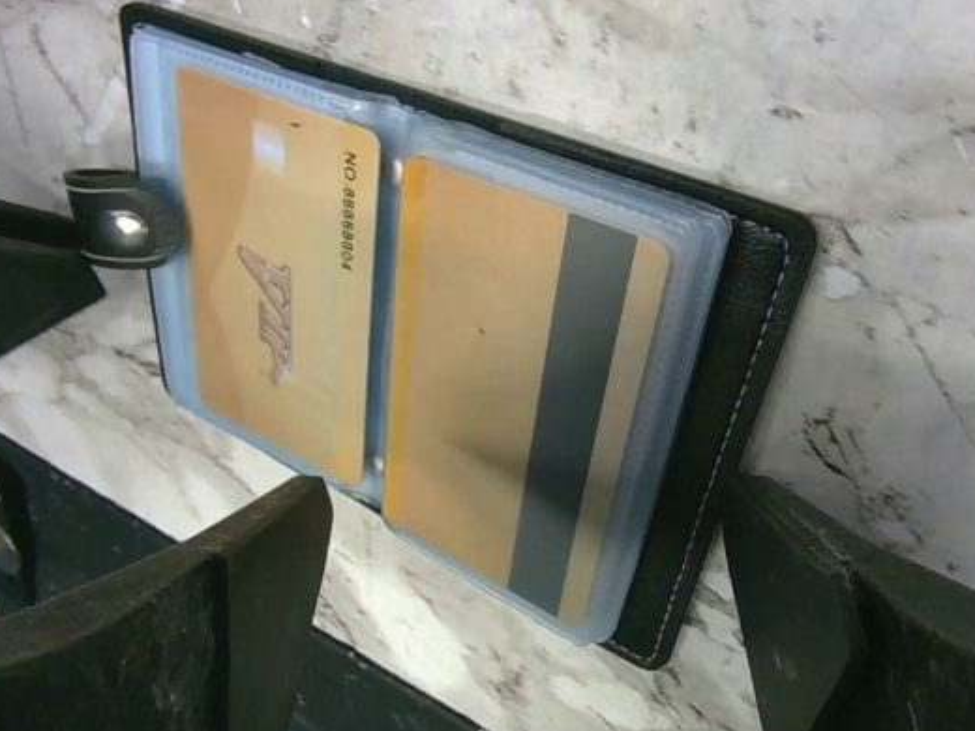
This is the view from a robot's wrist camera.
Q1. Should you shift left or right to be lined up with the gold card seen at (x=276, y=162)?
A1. left

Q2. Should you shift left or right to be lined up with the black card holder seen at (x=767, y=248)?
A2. right

